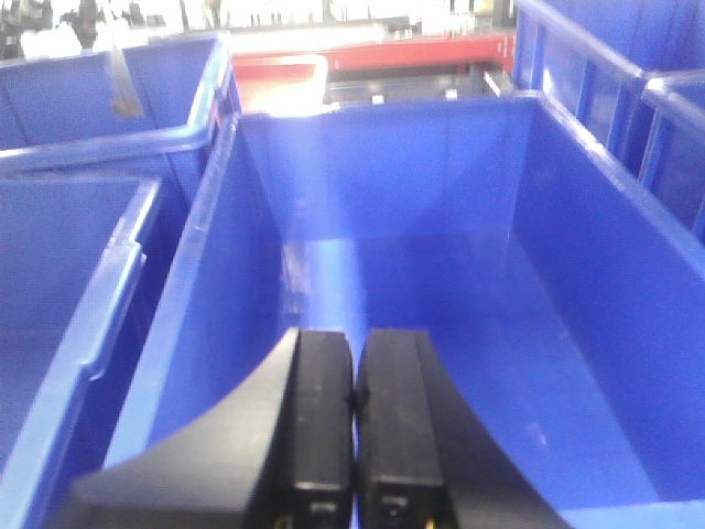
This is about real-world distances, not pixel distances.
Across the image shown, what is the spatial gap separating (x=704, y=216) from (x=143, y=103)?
73.1cm

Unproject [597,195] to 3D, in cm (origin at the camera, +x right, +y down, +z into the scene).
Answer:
(22.1, -3.8, 46.9)

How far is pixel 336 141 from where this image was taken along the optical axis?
606 mm

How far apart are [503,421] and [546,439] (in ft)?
0.11

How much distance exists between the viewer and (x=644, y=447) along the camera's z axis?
1.348 feet

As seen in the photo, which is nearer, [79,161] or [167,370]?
[167,370]

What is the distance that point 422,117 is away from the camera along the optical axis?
23.42 inches

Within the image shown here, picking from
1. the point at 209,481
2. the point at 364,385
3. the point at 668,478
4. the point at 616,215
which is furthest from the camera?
the point at 616,215

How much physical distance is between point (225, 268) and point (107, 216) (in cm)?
14.2

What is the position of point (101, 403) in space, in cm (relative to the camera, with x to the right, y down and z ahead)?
(-14.2, 9.8, 32.8)

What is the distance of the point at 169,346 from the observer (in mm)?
313

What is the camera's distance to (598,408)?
457 mm

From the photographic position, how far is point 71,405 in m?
0.29

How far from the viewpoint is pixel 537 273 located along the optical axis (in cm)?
60.0

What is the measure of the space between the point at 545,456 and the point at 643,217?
0.646ft

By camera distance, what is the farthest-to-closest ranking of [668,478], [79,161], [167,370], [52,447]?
[79,161] → [668,478] → [167,370] → [52,447]

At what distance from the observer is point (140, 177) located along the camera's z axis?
499 mm

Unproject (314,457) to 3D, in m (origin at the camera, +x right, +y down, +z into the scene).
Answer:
(-0.004, 0.033, 0.084)

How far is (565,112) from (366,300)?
28.0 cm

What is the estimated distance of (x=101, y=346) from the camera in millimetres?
326

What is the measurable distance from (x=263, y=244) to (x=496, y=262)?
0.27m

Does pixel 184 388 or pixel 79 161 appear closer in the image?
pixel 184 388
